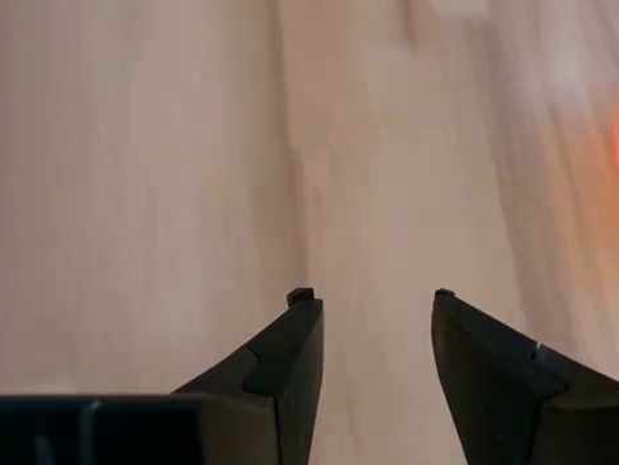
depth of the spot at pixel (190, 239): 19.2 cm.
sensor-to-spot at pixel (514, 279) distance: 21.4 cm.
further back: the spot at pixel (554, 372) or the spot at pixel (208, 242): The spot at pixel (208, 242).
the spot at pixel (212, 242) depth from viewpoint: 19.3 cm.
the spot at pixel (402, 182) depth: 21.7 cm.
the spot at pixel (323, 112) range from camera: 21.9 cm.
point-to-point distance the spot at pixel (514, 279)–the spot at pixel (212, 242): 15.5 cm.
